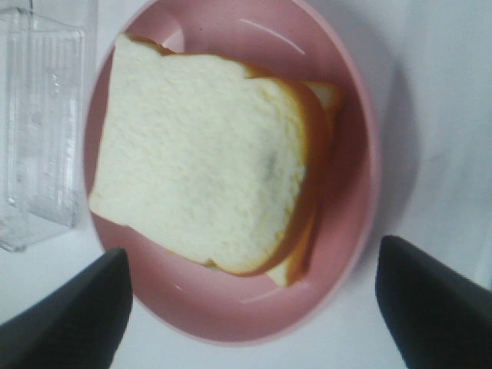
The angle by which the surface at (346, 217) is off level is 41°.
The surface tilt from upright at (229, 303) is 54°.
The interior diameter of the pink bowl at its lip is 0.19m.
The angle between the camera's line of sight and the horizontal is 56°.
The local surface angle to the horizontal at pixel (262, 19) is 33°.
